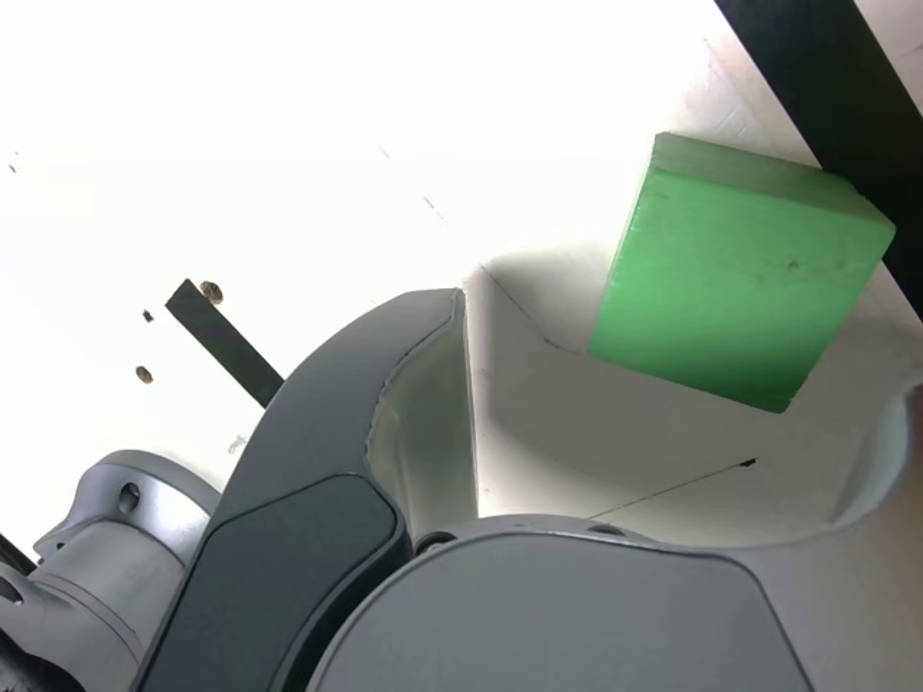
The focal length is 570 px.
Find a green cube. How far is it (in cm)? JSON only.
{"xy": [753, 274], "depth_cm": 9.9}
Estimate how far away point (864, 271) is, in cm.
9.3
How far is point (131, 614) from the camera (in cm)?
23.2
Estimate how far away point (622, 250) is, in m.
0.105
